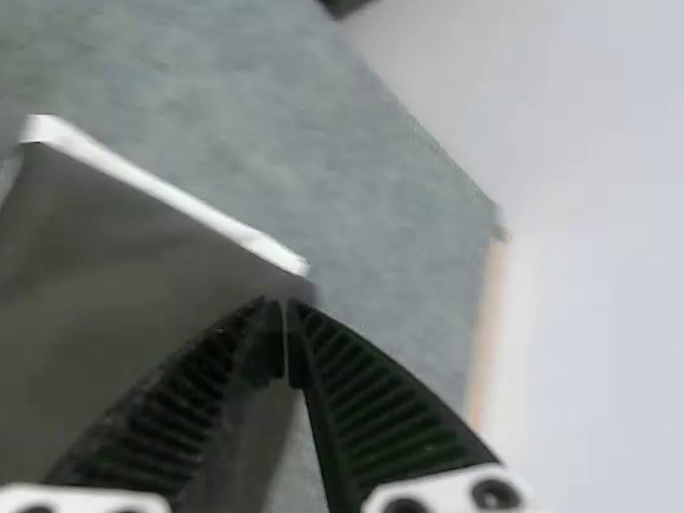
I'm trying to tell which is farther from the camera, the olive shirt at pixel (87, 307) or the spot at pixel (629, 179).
spot at pixel (629, 179)

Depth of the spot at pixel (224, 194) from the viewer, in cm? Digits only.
37.1

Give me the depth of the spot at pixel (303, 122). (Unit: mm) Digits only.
431

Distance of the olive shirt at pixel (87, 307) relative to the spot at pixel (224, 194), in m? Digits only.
0.140

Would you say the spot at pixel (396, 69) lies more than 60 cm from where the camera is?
yes

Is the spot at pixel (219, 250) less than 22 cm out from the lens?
no

